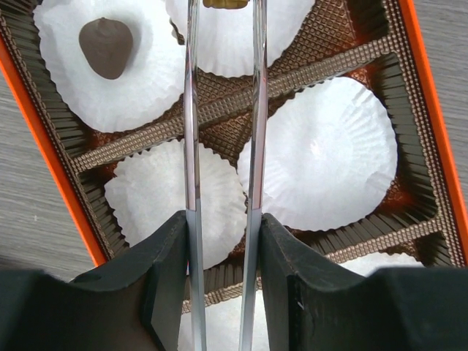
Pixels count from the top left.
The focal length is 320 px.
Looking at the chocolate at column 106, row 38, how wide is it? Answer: roughly 0.029 m
